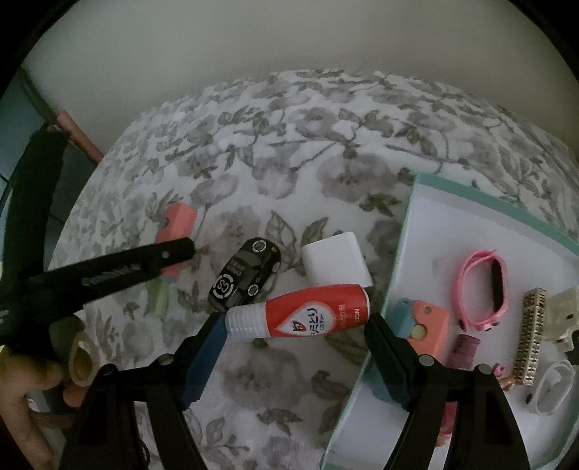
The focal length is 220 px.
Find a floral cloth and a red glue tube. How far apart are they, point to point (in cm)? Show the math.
Floral cloth: at (296, 159), depth ≈ 22.0 cm
Red glue tube: at (324, 309), depth ≈ 10.3 cm
Offset in the image plane ≈ 12.7 cm
Depth offset = 22.0 - 10.3 = 11.7 cm
Straight-line distance = √(offset in the image plane² + depth offset²) = √(12.7² + 11.7²) = 17.3 cm
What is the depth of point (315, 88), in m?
0.286
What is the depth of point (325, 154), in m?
0.208
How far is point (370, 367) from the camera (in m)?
0.123
